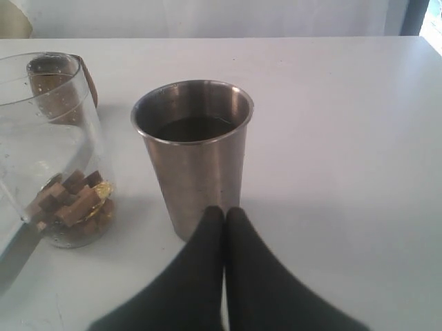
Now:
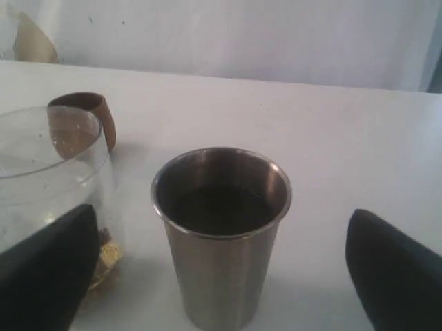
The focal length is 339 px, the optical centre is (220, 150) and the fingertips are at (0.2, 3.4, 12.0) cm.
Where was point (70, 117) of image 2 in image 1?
[50, 61]
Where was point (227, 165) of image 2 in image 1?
[198, 97]
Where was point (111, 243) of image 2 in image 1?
[103, 182]
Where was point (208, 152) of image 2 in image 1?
[180, 85]
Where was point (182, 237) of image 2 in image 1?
[163, 149]
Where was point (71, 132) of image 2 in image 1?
[53, 77]
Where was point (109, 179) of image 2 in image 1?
[95, 118]
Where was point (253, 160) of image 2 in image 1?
[218, 87]
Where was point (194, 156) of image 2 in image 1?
[168, 90]
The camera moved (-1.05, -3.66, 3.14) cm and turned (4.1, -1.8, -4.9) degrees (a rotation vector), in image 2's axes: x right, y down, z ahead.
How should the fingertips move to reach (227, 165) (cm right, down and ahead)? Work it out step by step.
Match in image 1: (198, 97)
Lens distortion: small
With the camera's turn undone = (198, 97) rotated by (-4.1, 1.8, 4.9) degrees = (212, 120)
Parallax in y = 120 - 165 = -45 px
Pixels from centre = 120 - 150 = -30 px
Depth = (focal length * move down - pixels from centre * move ahead) / parallax = (339 * (-3.66) - (-30) * 3.14) / (-45) = (-1240.74 - (-94.2)) / (-45) = -1146.54 / (-45) = 25.5 cm
Right of the camera = (x - centre x) * depth / focal length = (227 - 220) * 25.5 / 339 = 0.5 cm
Down from the camera = (y - centre y) * depth / focal length = (165 - 150) * 25.5 / 339 = 1.1 cm
Offset = (right, down, depth) - fingertips = (0.5, 1.1, 25.5) - (0.2, 3.4, 12.0) = (0.3, -2.3, 13.5) cm
Between the fingers? no
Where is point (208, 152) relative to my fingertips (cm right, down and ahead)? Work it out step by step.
Match in image 1: (180, 85)
Lens distortion: small
With the camera's turn undone = (180, 85) rotated by (-4.1, 1.8, 4.9) degrees = (196, 107)
Parallax in y = 107 - 152 = -45 px
Pixels from centre = 107 - 150 = -43 px
Depth = (focal length * move down - pixels from centre * move ahead) / parallax = (339 * (-3.66) - (-43) * 3.14) / (-45) = (-1240.74 - (-135.02)) / (-45) = -1105.72 / (-45) = 24.6 cm
Right of the camera = (x - centre x) * depth / focal length = (208 - 220) * 24.6 / 339 = -0.9 cm
Down from the camera = (y - centre y) * depth / focal length = (152 - 150) * 24.6 / 339 = 0.1 cm
Offset = (right, down, depth) - fingertips = (-0.9, 0.1, 24.6) - (0.2, 3.4, 12.0) = (-1.1, -3.3, 12.6) cm
Between the fingers? no
